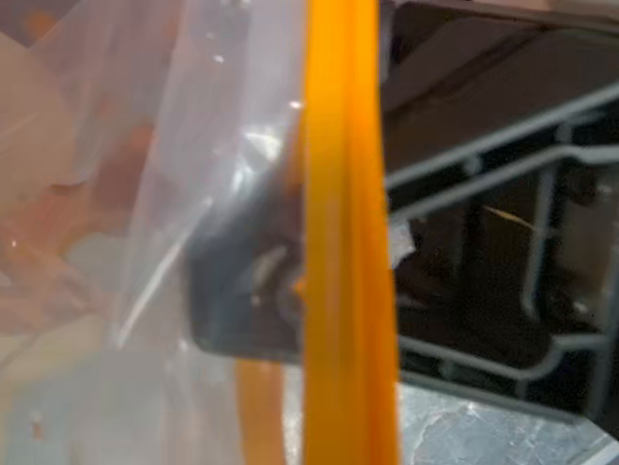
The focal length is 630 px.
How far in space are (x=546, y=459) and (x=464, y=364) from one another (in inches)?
12.32

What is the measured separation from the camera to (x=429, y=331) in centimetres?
12.0

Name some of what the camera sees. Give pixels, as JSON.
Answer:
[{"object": "zip-top bag", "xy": [196, 149]}]

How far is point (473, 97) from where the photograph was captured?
0.11 m

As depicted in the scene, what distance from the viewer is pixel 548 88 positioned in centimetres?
10.5

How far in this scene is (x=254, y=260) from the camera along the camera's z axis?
97mm

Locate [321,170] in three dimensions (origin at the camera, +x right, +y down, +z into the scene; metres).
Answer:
(0.001, -0.008, 0.087)

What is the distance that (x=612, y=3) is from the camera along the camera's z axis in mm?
134

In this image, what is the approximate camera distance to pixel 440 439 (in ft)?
1.21

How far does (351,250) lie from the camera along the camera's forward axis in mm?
85

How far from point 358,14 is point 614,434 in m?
0.09

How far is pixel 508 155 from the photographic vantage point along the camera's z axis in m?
0.10

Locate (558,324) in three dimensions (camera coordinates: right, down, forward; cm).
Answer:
(4.2, 1.4, 12.0)
